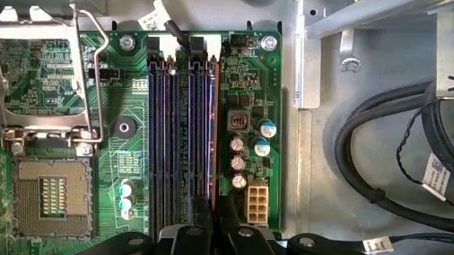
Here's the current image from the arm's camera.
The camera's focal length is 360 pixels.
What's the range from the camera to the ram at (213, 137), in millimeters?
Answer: 171 millimeters
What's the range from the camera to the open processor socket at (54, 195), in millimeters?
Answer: 184 millimeters
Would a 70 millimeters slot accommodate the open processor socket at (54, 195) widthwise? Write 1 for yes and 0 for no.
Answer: 1
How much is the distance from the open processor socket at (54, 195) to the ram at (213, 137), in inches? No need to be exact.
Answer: 4 inches
